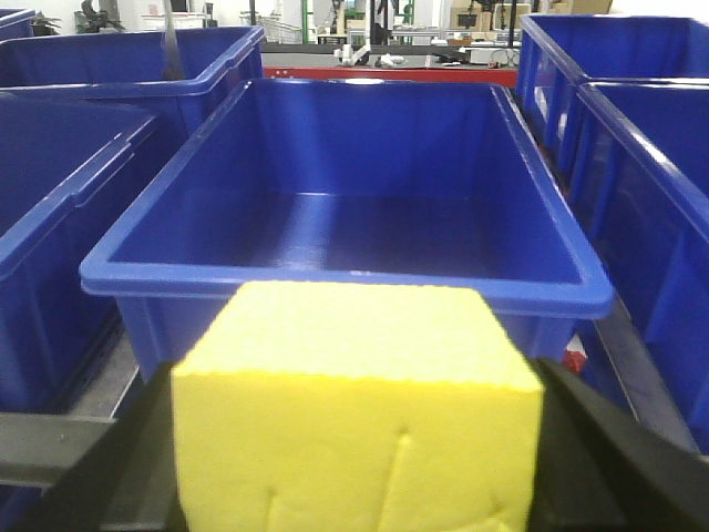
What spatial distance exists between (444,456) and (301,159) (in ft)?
2.52

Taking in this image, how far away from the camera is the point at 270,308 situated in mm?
93

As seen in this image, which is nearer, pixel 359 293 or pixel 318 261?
pixel 359 293

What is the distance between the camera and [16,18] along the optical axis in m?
1.12

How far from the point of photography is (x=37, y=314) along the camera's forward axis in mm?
450

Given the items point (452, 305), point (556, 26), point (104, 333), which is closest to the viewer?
point (452, 305)

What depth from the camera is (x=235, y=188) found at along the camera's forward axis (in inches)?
27.75

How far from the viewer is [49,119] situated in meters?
0.67

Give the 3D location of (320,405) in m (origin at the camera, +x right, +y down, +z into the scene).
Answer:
(-0.005, 0.021, 0.073)

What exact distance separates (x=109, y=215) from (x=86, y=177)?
5.5 centimetres

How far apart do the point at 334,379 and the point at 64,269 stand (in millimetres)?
481

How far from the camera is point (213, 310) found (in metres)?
0.40

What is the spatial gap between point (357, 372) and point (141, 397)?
0.164 ft

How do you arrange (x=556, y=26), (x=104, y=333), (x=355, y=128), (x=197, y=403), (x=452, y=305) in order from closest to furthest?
1. (x=197, y=403)
2. (x=452, y=305)
3. (x=104, y=333)
4. (x=355, y=128)
5. (x=556, y=26)

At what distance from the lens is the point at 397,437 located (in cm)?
7.5

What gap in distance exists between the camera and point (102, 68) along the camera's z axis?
100.5 cm

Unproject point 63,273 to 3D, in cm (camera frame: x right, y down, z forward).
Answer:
(-25.3, 2.1, 48.2)

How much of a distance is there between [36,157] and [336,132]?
0.39 m

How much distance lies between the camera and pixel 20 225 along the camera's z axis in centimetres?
43.5

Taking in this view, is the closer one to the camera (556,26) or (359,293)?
(359,293)

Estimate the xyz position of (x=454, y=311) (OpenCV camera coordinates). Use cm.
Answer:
(1.8, 1.1, 9.6)

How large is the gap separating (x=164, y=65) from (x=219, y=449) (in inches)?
40.49
